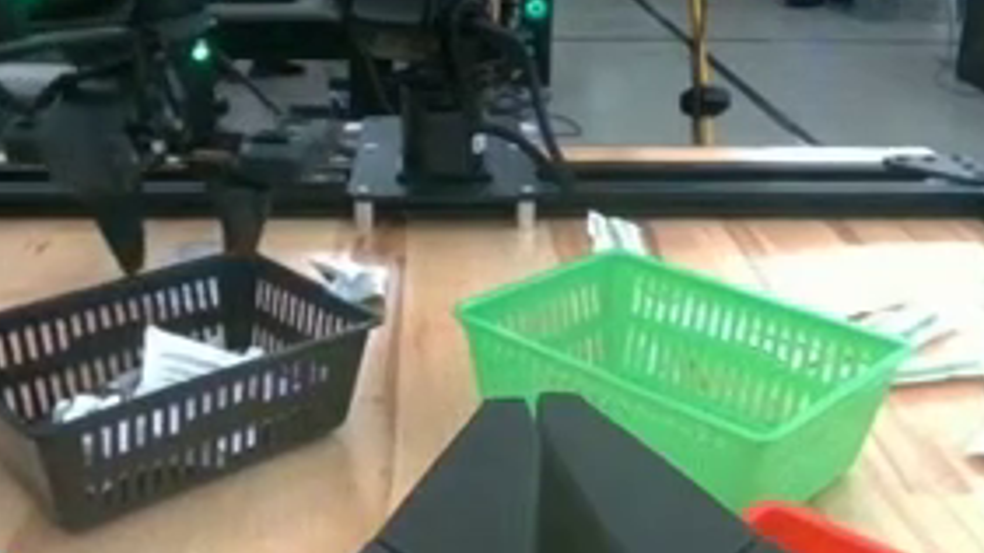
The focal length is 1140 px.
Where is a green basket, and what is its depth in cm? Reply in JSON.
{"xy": [733, 376], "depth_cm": 50.8}
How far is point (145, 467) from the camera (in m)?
0.430
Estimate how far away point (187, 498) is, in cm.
44.5
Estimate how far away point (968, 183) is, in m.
0.805
